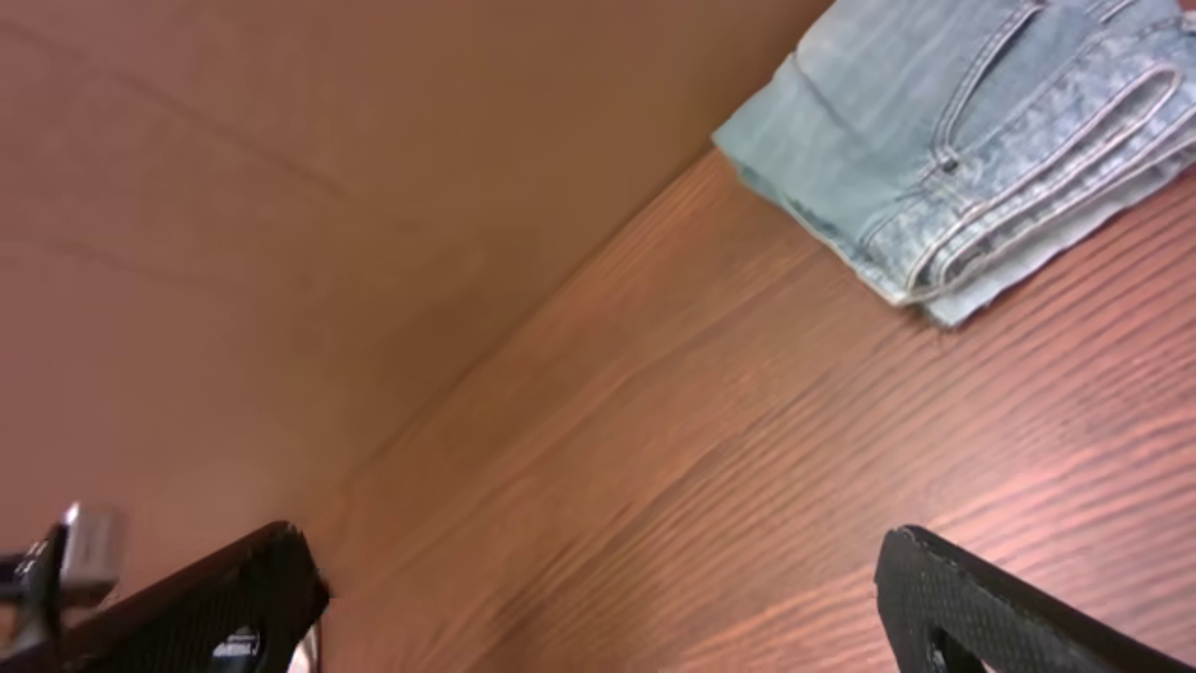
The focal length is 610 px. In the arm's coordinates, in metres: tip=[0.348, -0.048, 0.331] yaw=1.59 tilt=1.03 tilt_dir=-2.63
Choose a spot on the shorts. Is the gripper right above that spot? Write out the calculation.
Shorts: pixel (972, 129)
Spot straight below the gripper: (973, 595)
Offset right in the image ≈ 0.066 m
Offset up in the image ≈ 0.262 m
Image right, in the arm's axes = (cos(yaw), sin(yaw)) = (cos(1.59), sin(1.59)) = (-0.019, 1.000)
Image up, in the arm's axes = (-sin(yaw), cos(yaw)) = (-1.000, -0.019)
Move = offset right * image right + offset up * image up = 0.066 * (-0.019, 1.000) + 0.262 * (-1.000, -0.019) = (-0.263, 0.061) m
Goal = tip + move = (0.348, -0.048) + (-0.263, 0.061) = (0.085, 0.013) m
Distance to move = sqrt((-0.263)^2 + 0.061^2) = 0.270 m
Lined up (within 0.02 m)? 0.270 >= 0.02, so no
